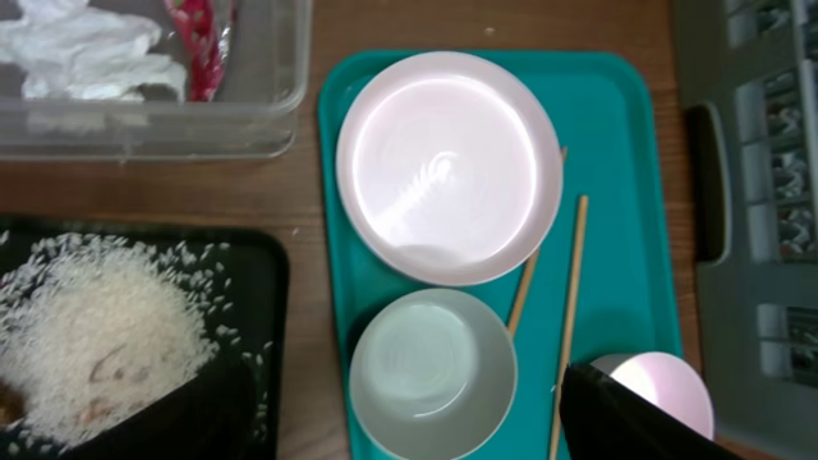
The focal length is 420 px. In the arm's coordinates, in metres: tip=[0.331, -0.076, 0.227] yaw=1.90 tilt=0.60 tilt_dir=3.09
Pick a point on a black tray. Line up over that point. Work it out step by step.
Black tray: at (253, 257)
Where the gripper would land: (334, 302)
Error right in the image ~ -0.060 m
Error up in the image ~ 0.032 m
Image right, in the arm's axes = (cos(yaw), sin(yaw)) = (cos(1.90), sin(1.90)) = (-0.323, 0.946)
Image up, in the arm's axes = (-sin(yaw), cos(yaw)) = (-0.946, -0.323)
Move = error right * image right + error up * image up = -0.060 * (-0.323, 0.946) + 0.032 * (-0.946, -0.323) = (-0.011, -0.067) m
New position = tip + move = (0.331, -0.076) + (-0.011, -0.067) = (0.320, -0.143) m
Length of the move = sqrt((-0.011)**2 + (-0.067)**2) = 0.068 m
Lined up already (within 0.02 m)? 0.068 >= 0.02, so no
